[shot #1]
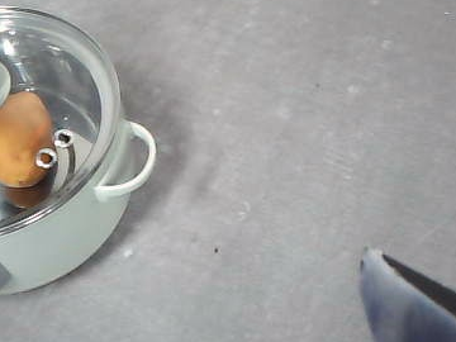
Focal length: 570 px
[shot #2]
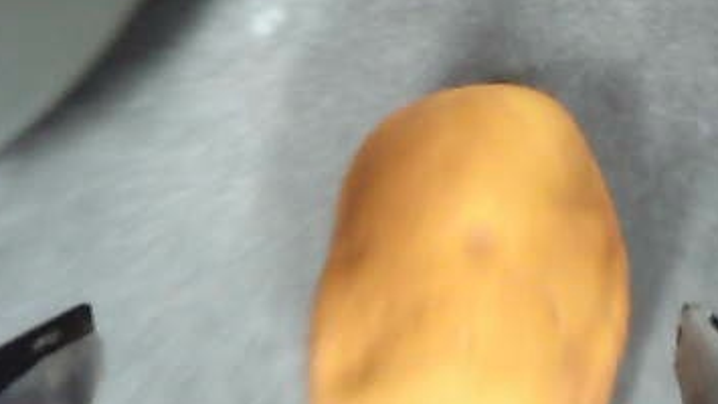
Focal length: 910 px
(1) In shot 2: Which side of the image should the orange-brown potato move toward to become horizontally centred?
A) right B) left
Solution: B
